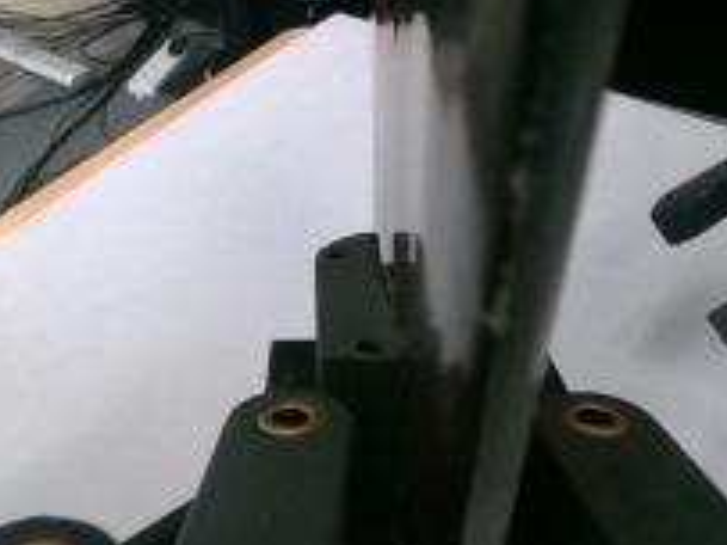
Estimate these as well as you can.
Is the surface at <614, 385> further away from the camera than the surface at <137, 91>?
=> No.
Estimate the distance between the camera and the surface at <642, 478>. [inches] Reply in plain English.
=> The surface at <642, 478> has a depth from the camera of 2.7 inches.
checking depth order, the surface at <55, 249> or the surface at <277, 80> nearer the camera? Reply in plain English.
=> In this photo, of the surface at <55, 249> and the surface at <277, 80>, the one closer to the camera is the surface at <55, 249>.
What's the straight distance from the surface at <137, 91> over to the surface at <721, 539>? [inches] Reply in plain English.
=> The vector from the surface at <137, 91> to the surface at <721, 539> has a length of 75.5 inches.
